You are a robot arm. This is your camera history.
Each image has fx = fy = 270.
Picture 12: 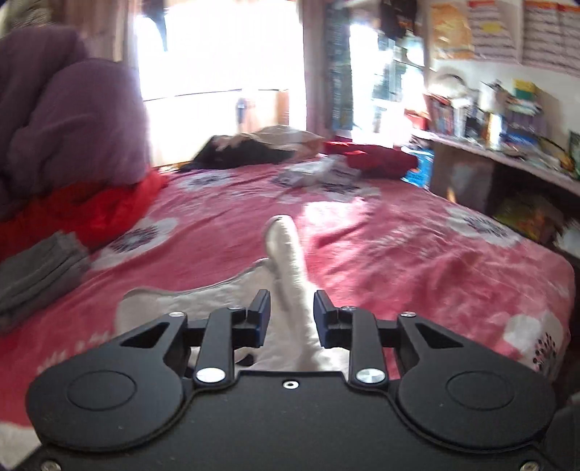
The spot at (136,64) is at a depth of 154 centimetres.
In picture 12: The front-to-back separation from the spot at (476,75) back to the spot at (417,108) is 41 centimetres.
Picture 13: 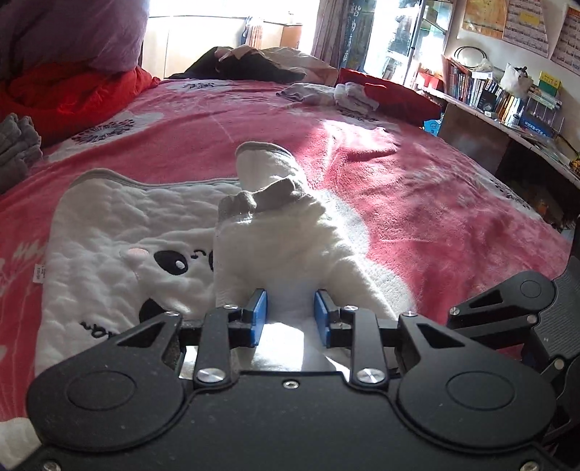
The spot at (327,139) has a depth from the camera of 40 centimetres.
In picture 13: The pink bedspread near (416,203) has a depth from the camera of 32 centimetres.
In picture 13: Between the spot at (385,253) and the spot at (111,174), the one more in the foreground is the spot at (111,174).
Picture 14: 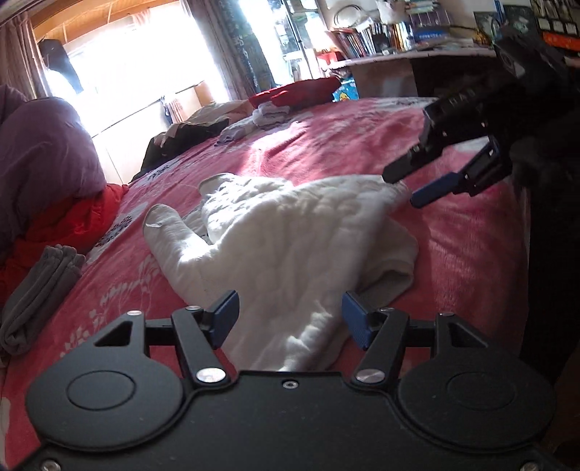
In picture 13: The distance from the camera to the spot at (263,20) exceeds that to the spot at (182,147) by 227 centimetres.
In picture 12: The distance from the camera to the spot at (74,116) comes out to 40 centimetres.
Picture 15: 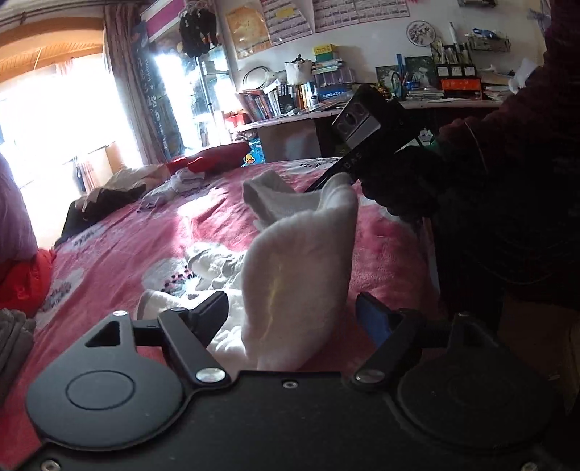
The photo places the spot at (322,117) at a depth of 135 centimetres.
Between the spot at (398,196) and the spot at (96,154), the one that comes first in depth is the spot at (398,196).
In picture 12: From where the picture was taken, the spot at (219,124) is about 327 centimetres away.
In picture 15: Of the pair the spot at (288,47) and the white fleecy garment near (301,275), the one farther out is the spot at (288,47).
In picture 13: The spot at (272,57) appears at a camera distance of 95 centimetres.
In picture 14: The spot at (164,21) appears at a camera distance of 251 centimetres.
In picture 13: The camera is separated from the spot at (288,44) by 284 centimetres.
